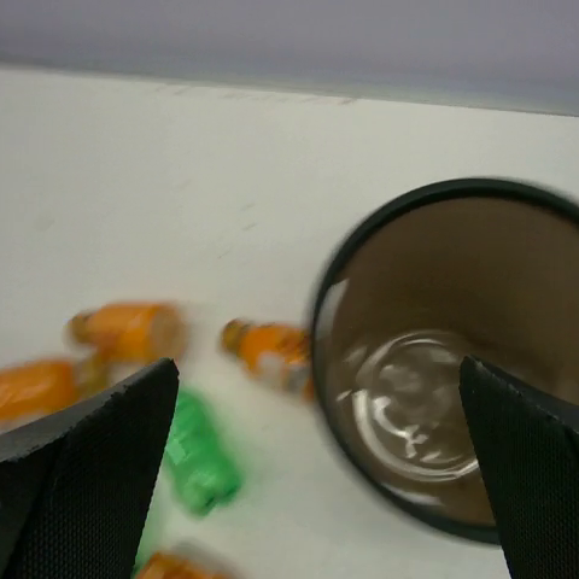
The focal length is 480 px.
[request] Is the x-value of the orange bottle seen at [41, 386] larger than that of the green bottle seen at [205, 475] in the image?
[reply] no
[request] If a robot told to pick up whichever of the green bottle seen at [205, 475] or the orange bottle seen at [41, 386] is on the left grabbed the wrong one, which did it grab?
[reply] the green bottle
